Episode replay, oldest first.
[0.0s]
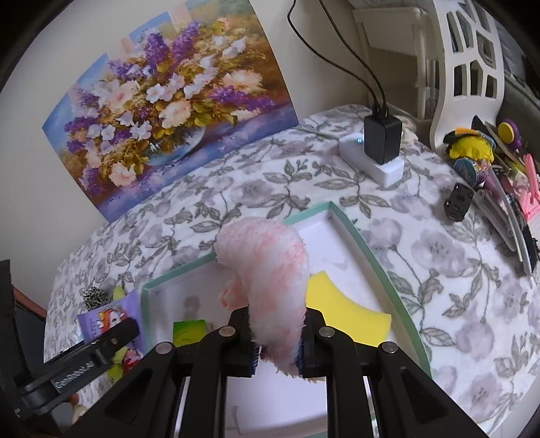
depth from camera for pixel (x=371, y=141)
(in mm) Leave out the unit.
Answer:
245
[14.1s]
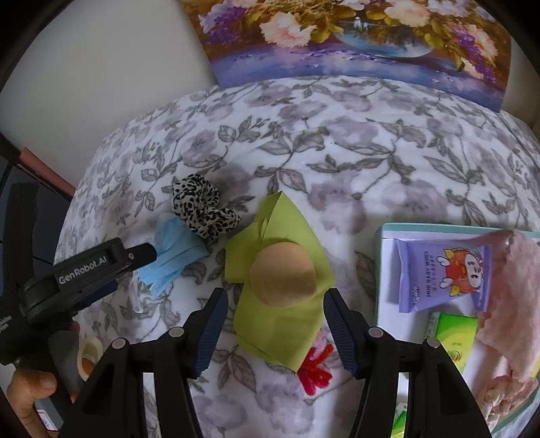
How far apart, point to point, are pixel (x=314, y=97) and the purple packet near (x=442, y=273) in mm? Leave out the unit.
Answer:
281
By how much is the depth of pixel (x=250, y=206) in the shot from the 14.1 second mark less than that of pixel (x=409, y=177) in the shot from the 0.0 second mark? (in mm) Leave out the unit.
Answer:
52
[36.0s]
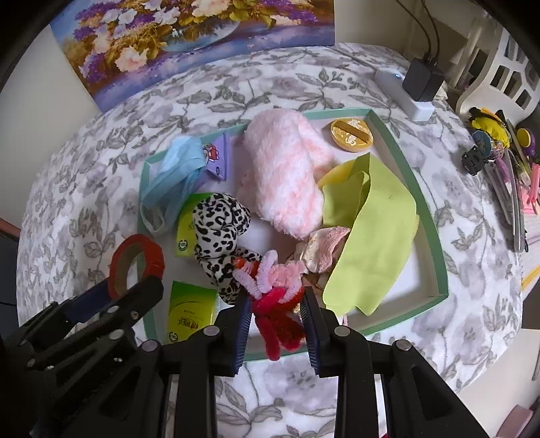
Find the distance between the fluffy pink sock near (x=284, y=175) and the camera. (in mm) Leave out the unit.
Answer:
137
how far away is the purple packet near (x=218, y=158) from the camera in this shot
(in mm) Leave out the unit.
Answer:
198
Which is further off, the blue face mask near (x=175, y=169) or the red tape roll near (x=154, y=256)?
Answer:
blue face mask
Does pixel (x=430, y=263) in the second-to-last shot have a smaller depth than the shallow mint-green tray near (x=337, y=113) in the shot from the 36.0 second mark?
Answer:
yes
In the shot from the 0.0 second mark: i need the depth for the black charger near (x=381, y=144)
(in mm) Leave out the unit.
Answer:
230
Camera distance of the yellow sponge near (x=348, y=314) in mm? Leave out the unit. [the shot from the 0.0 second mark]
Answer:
165
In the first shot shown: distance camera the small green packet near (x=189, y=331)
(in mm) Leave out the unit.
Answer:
205
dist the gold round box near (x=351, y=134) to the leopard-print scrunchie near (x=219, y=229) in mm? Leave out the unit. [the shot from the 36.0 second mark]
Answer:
181
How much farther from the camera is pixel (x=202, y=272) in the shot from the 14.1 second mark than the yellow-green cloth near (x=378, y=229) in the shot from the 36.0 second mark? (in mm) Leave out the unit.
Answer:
69
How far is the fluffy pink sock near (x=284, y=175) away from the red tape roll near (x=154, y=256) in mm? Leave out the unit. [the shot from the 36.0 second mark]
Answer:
109
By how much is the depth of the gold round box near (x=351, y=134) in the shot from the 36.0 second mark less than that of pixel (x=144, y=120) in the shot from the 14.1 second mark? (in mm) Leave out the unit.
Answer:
181
